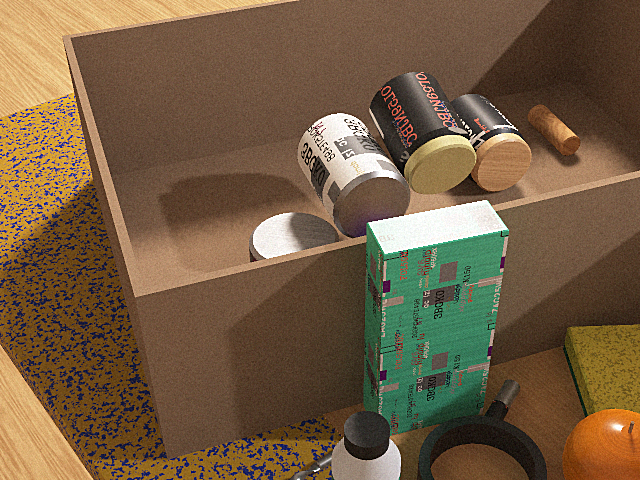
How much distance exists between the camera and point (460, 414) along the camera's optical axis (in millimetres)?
711

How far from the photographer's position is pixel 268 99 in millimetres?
992

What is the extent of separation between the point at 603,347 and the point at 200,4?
2463mm

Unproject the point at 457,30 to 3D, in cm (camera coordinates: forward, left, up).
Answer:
(102.1, -15.6, 23.8)

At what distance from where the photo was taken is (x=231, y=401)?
676 millimetres

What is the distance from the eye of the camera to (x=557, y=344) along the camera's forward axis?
0.772 m

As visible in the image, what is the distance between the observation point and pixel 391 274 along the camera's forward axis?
59.5 cm

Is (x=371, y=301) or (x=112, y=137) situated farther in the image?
(x=112, y=137)

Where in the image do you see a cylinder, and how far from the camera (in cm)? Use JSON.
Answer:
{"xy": [554, 130], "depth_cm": 99.8}

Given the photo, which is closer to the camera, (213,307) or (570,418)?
(213,307)

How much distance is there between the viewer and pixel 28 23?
2.870 meters

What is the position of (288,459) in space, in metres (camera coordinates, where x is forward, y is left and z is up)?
(0.690, 0.024, -0.168)

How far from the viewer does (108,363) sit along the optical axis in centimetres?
77.1

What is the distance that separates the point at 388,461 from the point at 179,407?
16.7 centimetres

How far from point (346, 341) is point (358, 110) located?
428 millimetres

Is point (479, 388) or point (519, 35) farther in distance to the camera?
point (519, 35)

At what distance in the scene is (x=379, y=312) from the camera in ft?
2.039

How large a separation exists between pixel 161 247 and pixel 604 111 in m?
0.550
